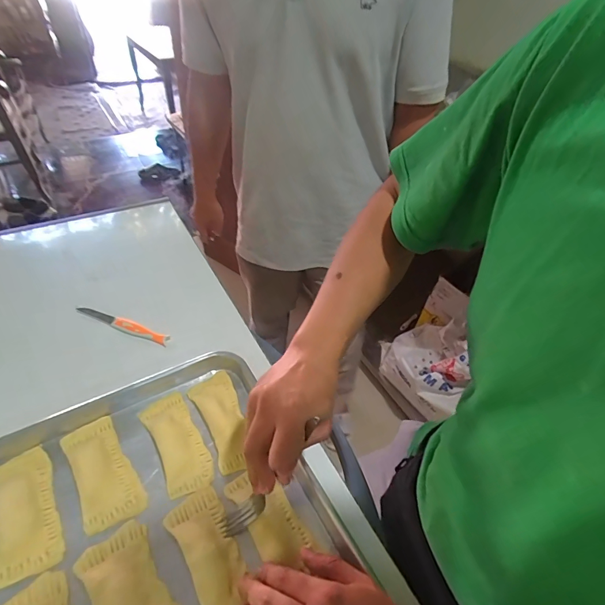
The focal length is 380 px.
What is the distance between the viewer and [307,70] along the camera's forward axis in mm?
611

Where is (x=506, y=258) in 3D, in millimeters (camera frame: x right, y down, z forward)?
(143, -31, 263)

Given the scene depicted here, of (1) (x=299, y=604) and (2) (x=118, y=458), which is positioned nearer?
(1) (x=299, y=604)

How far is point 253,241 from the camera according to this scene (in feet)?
2.918

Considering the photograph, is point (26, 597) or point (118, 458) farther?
point (118, 458)

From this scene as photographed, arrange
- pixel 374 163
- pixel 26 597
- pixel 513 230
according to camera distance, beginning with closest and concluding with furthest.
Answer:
pixel 513 230, pixel 26 597, pixel 374 163

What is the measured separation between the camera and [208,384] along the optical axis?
1.605 feet

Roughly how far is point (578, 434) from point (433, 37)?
2.168 ft

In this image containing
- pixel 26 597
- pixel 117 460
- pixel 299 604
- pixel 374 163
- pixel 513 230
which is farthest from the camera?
pixel 374 163

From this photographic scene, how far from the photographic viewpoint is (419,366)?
1290 mm

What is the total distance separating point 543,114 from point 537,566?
0.288m

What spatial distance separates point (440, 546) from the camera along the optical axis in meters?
0.363

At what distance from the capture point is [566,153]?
0.724 ft

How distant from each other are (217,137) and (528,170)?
813mm

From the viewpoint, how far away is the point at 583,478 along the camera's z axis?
20.6 centimetres

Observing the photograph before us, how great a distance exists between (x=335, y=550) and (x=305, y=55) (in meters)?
0.679

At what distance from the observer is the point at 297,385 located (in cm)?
33.1

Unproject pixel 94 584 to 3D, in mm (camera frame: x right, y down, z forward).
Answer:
(-180, 244, 325)

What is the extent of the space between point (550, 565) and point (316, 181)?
27.73 inches

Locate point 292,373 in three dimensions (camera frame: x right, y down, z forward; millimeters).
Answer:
(-9, 65, 345)

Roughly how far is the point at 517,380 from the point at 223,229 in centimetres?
99.7

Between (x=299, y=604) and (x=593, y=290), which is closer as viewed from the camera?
(x=593, y=290)

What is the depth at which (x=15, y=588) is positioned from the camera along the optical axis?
33.8 cm
